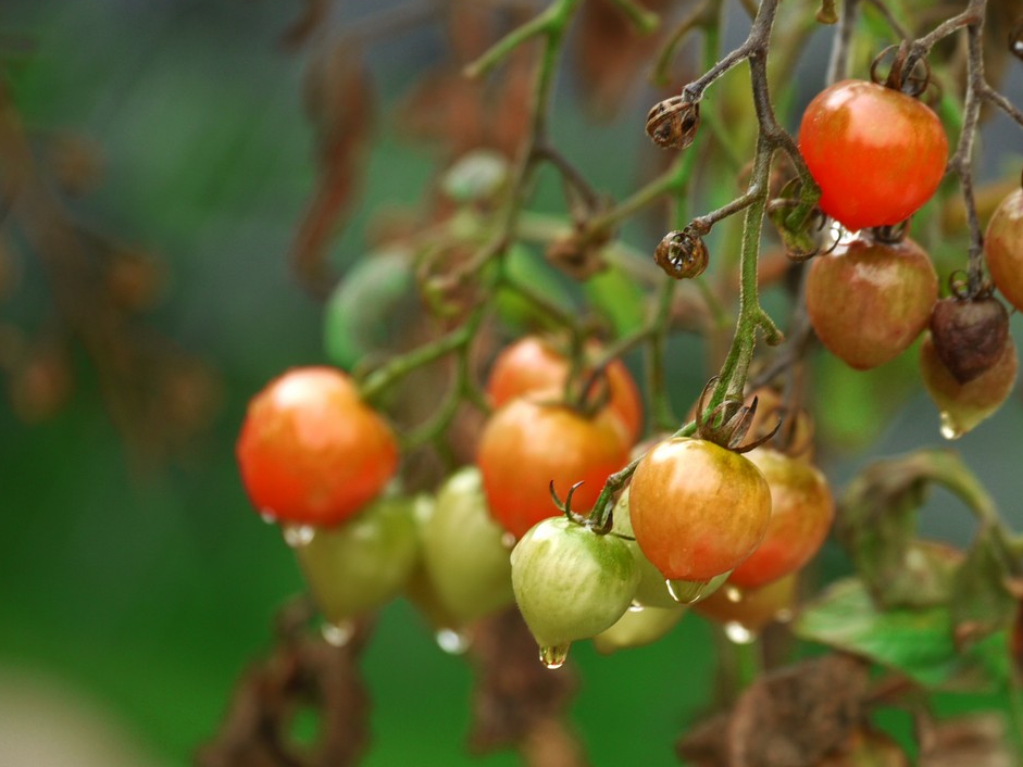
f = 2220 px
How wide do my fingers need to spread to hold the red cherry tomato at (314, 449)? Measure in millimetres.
around 26 millimetres
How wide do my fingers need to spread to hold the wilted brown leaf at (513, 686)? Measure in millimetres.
around 20 millimetres
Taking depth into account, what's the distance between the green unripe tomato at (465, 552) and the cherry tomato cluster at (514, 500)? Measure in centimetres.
around 2.8 centimetres
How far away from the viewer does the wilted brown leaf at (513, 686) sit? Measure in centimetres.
around 43.3 centimetres
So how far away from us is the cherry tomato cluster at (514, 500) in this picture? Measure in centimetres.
around 34.2 centimetres
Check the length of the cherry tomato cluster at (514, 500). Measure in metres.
around 0.090 metres
